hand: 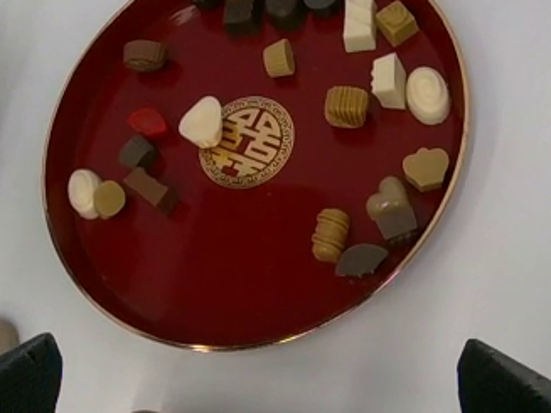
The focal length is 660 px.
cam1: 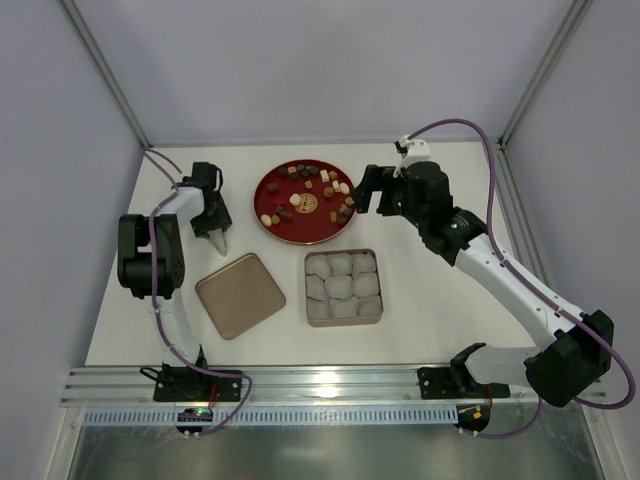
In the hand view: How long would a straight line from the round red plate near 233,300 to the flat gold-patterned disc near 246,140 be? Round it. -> Around 11 cm, point to point.
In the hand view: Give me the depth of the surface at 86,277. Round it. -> It's 45 cm away.
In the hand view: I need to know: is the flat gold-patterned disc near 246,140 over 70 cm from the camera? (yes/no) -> no
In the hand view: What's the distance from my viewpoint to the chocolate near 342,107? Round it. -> 43 cm.
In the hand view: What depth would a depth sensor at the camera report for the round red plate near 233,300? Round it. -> Around 42 cm.
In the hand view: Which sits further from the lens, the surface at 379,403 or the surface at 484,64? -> It's the surface at 484,64.
